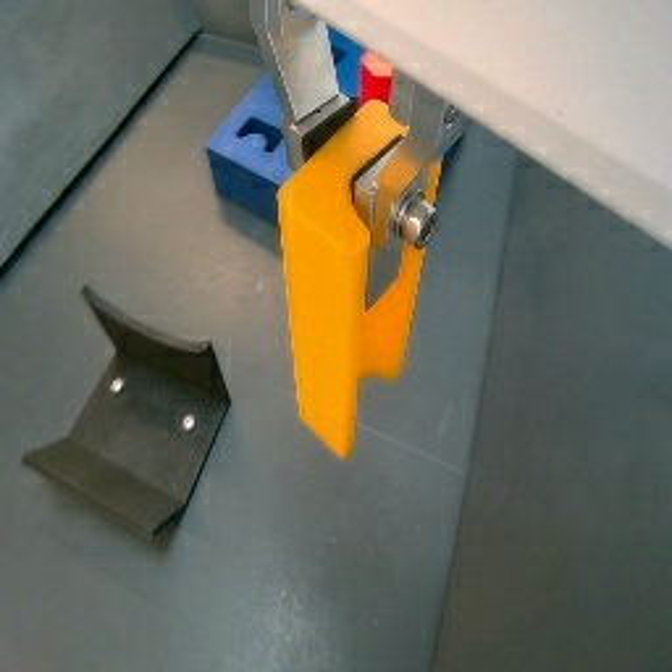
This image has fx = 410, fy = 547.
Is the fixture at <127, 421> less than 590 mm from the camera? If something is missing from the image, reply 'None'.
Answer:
yes
